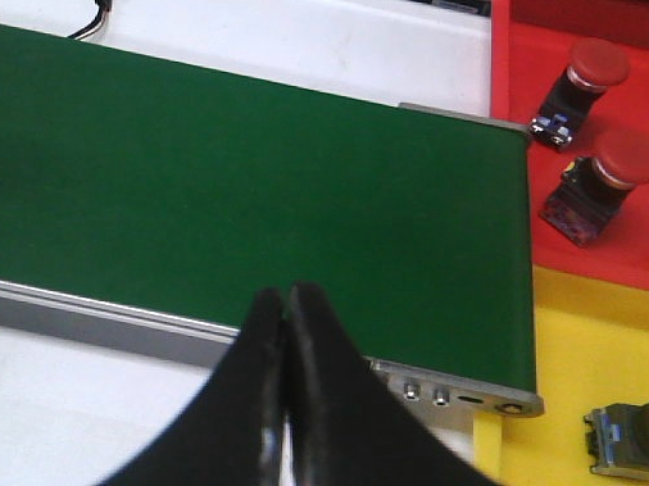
**Question:** For this image, determine the depth of the red button near column 599, row 62. (in m) Roughly is fine. Use a full sentence.
**Answer:** The red button near column 599, row 62 appears at a camera distance of 0.39 m.

**Question:** What width must the gripper clear to close on the red button near column 599, row 62 in m? Roughly is fine. Use a full sentence.
**Answer:** The estimated width of the red button near column 599, row 62 is 0.03 m.

**Question:** Give an estimate of the distance between the red button near column 599, row 62 and the red tray near column 541, row 14. (in m) Roughly is fine. Use a full sentence.
**Answer:** The distance of the red button near column 599, row 62 from the red tray near column 541, row 14 is about 0.13 m.

